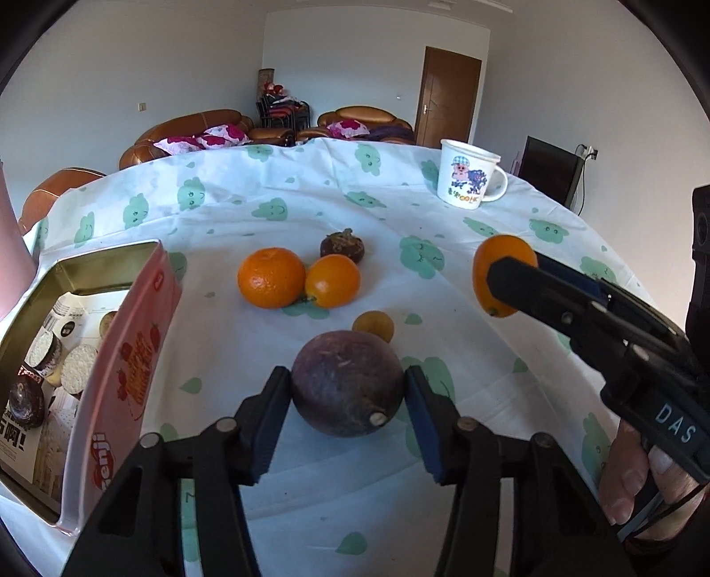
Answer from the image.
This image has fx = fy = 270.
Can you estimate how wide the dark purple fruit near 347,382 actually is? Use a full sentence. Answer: The real-world width of the dark purple fruit near 347,382 is close to 4.6 centimetres.
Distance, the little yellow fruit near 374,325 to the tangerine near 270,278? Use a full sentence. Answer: A string stretched from the little yellow fruit near 374,325 to the tangerine near 270,278 would measure 7.2 centimetres.
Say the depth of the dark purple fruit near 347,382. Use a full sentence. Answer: The depth of the dark purple fruit near 347,382 is 9.7 centimetres.
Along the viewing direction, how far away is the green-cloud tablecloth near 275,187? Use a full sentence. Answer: The distance from the camera to the green-cloud tablecloth near 275,187 is 36.2 centimetres.
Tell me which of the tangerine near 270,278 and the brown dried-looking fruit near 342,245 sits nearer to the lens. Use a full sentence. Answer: Of the tangerine near 270,278 and the brown dried-looking fruit near 342,245, the camera is closer to the tangerine.
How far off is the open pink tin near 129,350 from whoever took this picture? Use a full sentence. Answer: The open pink tin near 129,350 sits 11.2 centimetres from the camera.
